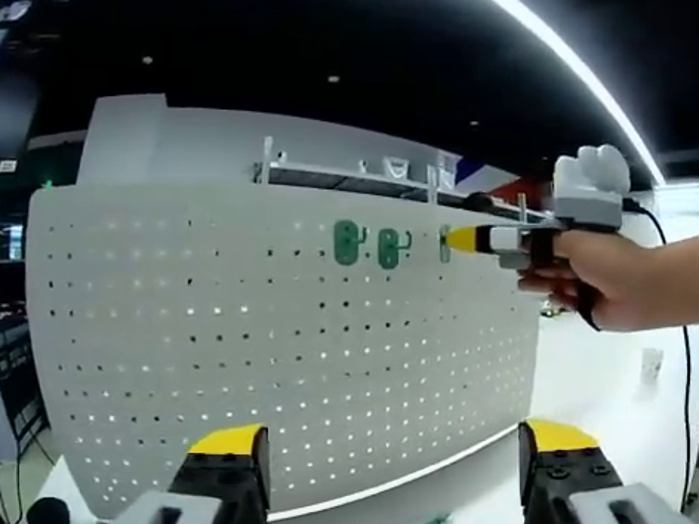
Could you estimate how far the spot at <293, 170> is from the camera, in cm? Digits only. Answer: 231.2
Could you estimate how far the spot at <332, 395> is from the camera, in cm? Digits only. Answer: 31.0
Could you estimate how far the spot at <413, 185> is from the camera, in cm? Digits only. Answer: 275.7
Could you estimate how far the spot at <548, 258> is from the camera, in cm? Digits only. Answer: 23.0
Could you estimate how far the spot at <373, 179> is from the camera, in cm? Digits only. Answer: 261.7
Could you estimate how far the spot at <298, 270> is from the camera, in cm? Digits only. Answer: 29.9
